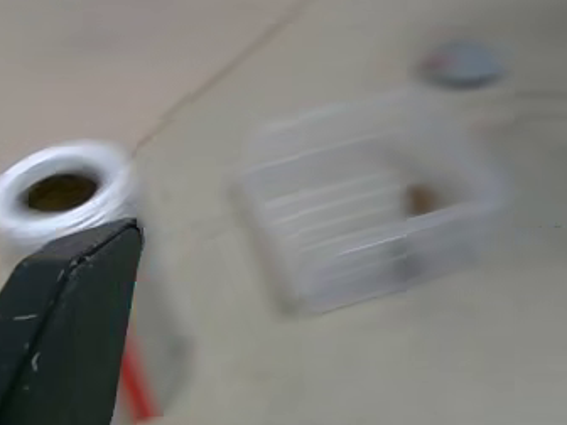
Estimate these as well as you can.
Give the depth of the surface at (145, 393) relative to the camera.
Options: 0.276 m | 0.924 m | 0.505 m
0.276 m
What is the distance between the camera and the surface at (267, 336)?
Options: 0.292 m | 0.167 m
0.292 m
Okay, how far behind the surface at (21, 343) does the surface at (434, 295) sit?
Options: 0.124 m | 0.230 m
0.230 m
